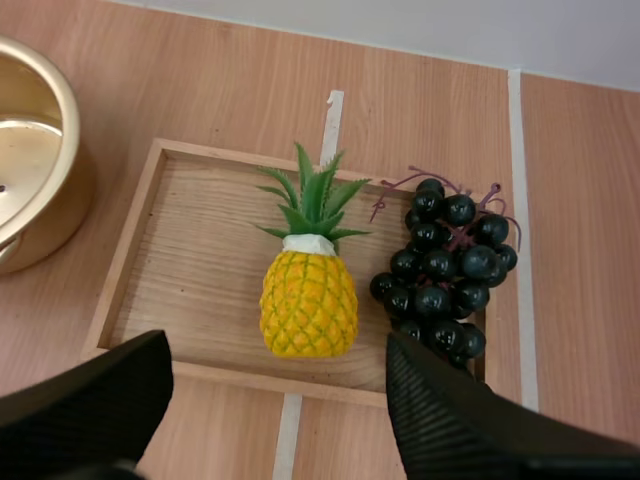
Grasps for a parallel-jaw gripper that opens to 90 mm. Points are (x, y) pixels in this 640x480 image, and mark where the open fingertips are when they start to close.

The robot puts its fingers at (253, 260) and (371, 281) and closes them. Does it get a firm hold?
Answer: Yes

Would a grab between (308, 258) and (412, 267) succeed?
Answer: No

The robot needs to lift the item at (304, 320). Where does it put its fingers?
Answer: [[254, 251], [363, 259]]

